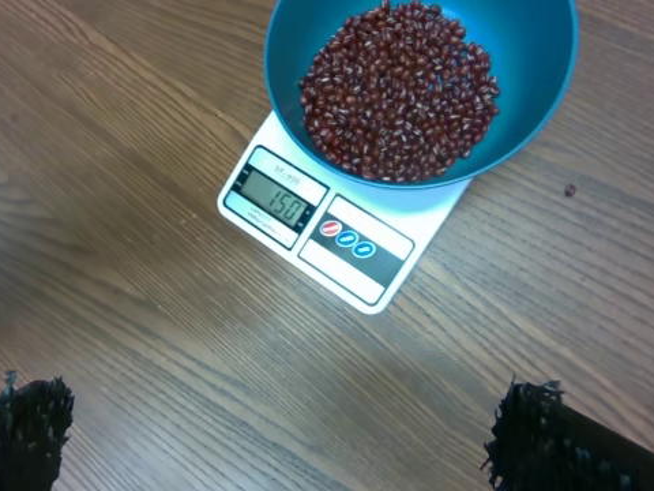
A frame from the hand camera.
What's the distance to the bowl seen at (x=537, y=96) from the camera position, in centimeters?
25.8 cm
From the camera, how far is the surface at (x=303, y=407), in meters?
0.331 m
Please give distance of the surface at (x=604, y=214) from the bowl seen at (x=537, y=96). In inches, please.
4.6 in
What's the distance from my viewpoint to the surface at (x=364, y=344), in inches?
13.0 in
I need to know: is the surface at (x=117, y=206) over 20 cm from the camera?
yes
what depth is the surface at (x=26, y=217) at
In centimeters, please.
38.0 cm
